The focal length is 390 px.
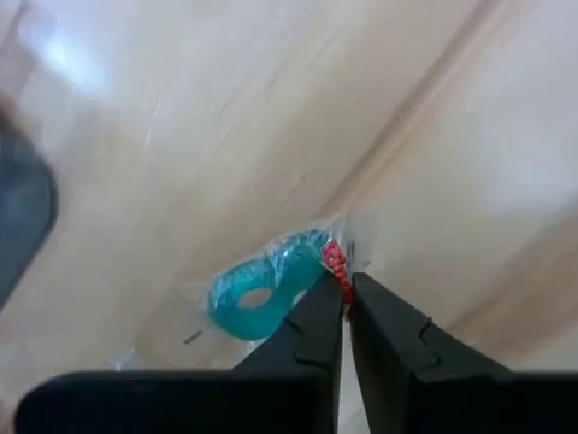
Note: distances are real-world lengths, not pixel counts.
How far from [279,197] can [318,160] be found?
19mm

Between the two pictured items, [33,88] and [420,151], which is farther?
[33,88]

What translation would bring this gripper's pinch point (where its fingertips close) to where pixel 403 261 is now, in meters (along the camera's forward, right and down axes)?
(0.020, 0.022, -0.005)

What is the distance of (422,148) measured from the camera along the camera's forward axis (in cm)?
12.4

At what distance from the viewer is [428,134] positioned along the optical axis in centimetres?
12.3

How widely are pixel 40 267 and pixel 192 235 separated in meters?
0.084

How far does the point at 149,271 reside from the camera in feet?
0.540

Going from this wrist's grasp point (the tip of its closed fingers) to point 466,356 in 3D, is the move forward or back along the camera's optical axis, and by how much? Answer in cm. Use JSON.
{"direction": "back", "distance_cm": 4.8}

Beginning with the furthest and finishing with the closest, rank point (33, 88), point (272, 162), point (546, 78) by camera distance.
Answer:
1. point (33, 88)
2. point (272, 162)
3. point (546, 78)

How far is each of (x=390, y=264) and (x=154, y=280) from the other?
0.097m

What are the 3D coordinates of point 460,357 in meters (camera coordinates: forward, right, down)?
(0.060, 0.027, 0.022)

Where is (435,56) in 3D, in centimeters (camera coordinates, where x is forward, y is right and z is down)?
(12.1, 4.6, -5.1)

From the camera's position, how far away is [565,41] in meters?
0.108

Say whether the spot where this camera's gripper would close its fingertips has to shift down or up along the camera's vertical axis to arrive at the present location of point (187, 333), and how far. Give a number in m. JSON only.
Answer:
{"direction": "down", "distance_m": 0.027}

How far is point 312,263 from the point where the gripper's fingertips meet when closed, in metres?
0.020

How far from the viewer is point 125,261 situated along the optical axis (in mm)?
169

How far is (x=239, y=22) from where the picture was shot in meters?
0.143

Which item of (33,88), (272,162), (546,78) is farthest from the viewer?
(33,88)

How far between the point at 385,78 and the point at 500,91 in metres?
0.035

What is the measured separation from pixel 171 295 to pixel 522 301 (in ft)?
0.423

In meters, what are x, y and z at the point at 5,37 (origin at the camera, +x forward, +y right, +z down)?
(0.183, -0.128, -0.081)

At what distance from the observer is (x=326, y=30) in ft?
0.433

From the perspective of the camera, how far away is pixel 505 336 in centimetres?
11.9

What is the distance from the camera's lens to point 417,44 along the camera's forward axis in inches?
4.82

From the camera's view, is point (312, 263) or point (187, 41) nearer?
point (312, 263)

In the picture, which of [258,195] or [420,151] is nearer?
[420,151]

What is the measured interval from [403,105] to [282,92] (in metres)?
0.043
